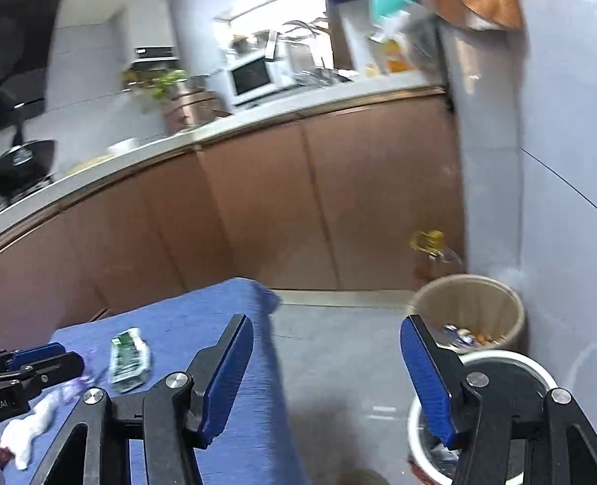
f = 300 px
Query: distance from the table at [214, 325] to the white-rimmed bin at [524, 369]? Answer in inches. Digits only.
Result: 20.7
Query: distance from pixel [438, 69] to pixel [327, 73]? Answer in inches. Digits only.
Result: 27.9
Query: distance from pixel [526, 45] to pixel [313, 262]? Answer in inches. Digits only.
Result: 38.1
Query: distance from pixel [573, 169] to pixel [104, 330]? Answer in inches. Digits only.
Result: 35.3
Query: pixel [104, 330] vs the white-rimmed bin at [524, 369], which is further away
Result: pixel [104, 330]
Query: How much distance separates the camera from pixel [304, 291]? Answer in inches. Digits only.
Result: 48.1
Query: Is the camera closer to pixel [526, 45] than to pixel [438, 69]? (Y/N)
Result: Y
